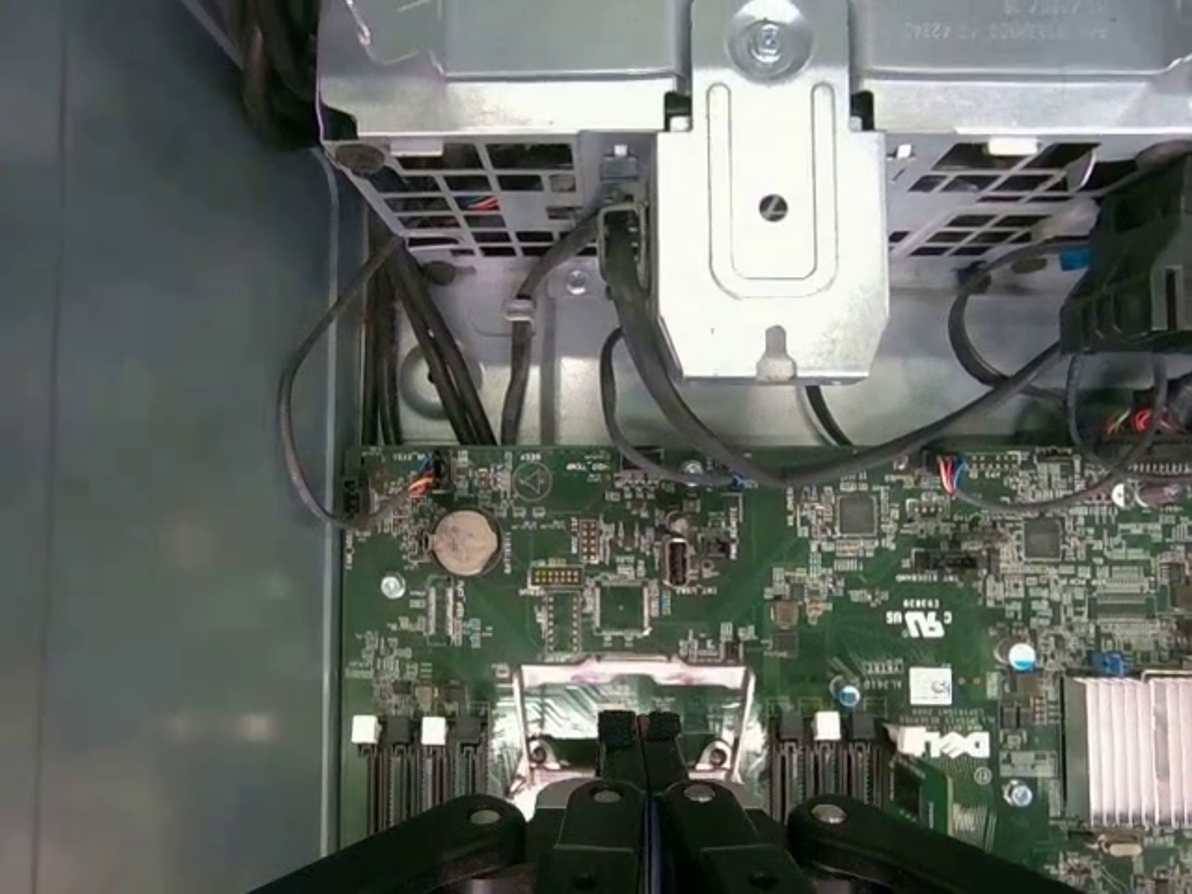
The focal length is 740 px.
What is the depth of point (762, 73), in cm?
15.6
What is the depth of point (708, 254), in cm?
15.4
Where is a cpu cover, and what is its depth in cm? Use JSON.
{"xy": [561, 680], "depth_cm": 22.4}
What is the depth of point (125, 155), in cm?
12.7
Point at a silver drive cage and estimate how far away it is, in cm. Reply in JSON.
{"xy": [773, 187], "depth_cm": 15.4}
